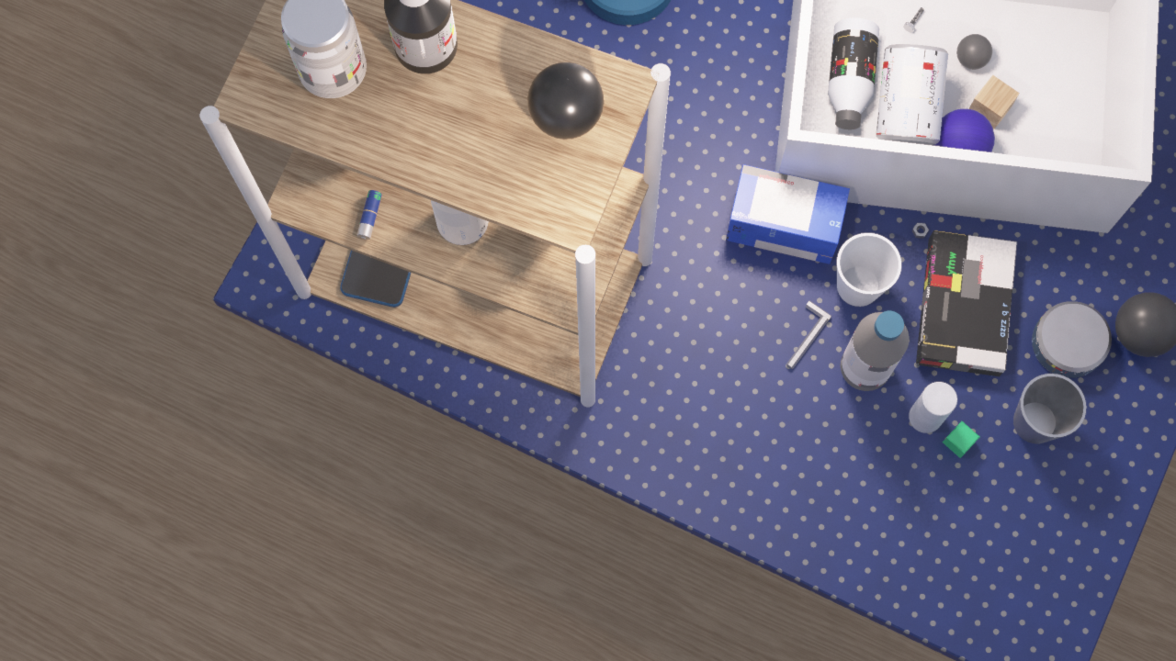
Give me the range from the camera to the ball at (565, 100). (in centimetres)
About 149 centimeters.
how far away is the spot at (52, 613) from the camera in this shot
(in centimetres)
About 280 centimeters.
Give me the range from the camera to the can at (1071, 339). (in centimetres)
About 201 centimeters.
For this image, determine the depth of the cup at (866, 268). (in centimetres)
About 207 centimeters.
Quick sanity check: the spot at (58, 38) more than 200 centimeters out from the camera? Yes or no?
Yes.
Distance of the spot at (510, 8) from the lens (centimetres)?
About 217 centimeters.
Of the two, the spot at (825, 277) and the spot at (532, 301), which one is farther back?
The spot at (825, 277).
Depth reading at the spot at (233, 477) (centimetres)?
About 286 centimeters.
